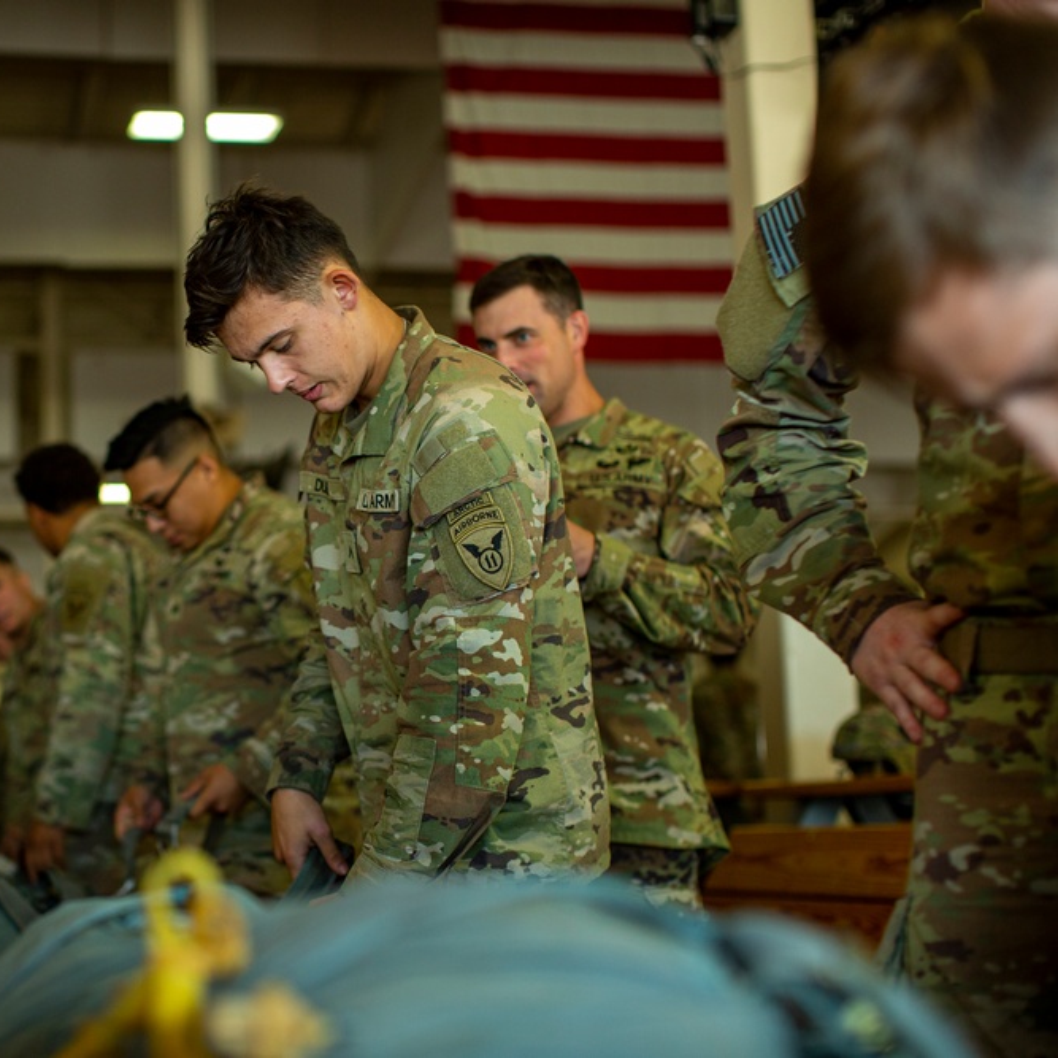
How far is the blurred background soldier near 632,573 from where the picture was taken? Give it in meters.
3.25

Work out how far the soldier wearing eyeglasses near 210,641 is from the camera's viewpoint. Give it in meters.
4.09

